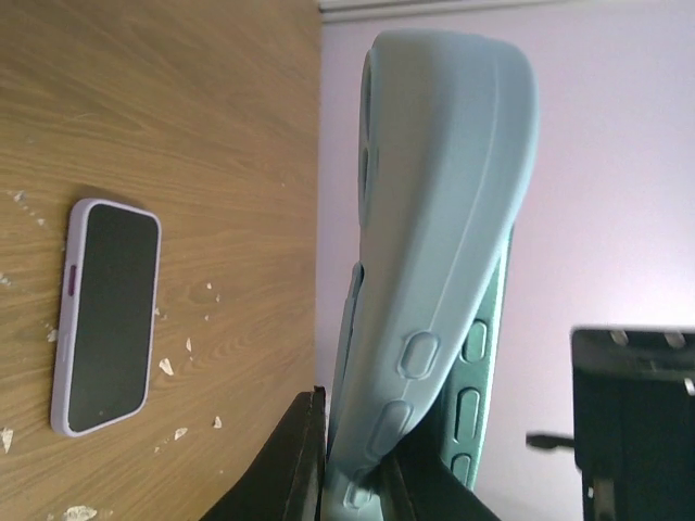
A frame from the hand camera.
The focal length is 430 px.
Depth comparison between the point at <314, 47> and the point at <35, 435>: which is farther?
the point at <314, 47>
Distance of the point at <180, 182> from the lens?
about 372 mm
Please estimate how far the point at <35, 435> lies from the point at <314, 47>.
about 651 mm
Is the point at <578, 237> more in the foreground than the point at <58, 103>? Answer yes or no.
no
quick q: the point at <338, 77> under 1700 mm from the cam? Answer yes or no.
yes
How far from the camera would you say the point at <541, 169> is?
about 710 mm
If you stretched a string from the point at <541, 169> straight to the point at <58, 103>, how long would it be?
about 680 mm
